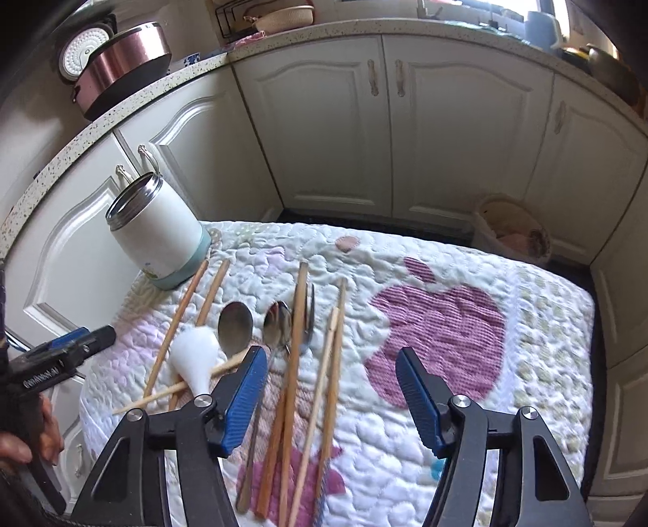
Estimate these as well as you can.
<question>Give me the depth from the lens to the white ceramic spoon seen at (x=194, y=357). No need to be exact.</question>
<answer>20 centimetres</answer>
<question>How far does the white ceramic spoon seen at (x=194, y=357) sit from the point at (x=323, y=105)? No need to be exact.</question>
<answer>72 centimetres</answer>
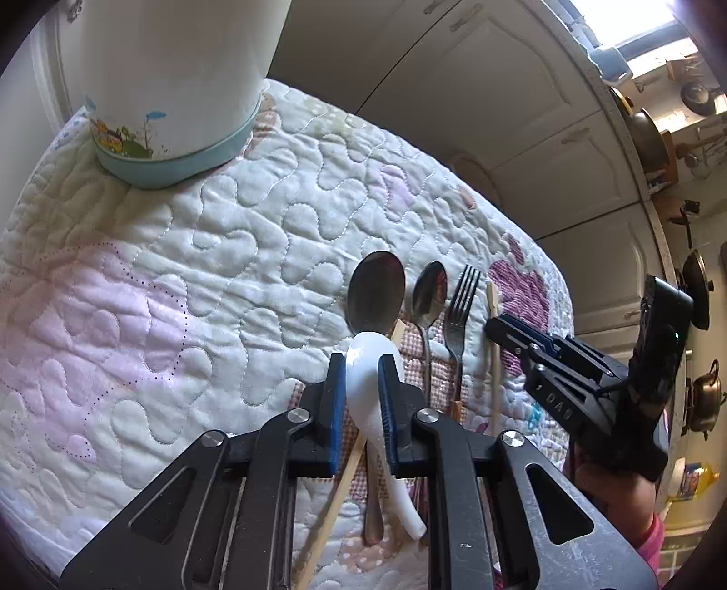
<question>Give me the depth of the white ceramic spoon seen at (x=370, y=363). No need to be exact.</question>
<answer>13 centimetres</answer>
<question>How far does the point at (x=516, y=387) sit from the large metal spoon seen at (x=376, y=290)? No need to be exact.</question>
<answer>17 centimetres</answer>
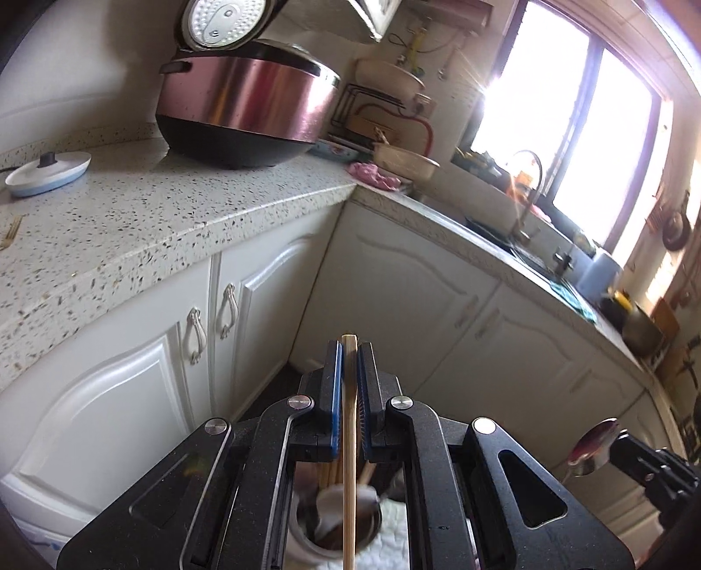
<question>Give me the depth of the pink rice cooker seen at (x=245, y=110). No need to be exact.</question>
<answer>30 centimetres</answer>
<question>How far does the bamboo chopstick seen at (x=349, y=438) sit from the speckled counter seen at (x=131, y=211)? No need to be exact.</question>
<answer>27 centimetres</answer>
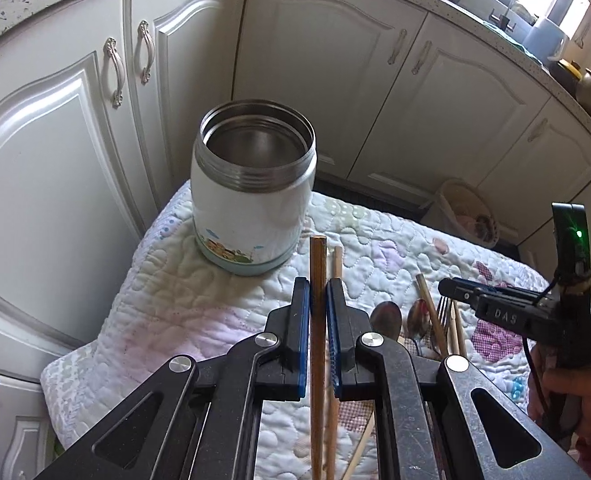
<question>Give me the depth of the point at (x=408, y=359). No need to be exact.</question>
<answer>7 centimetres</answer>
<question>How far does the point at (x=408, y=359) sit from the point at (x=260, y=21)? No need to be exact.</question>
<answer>80 centimetres</answer>
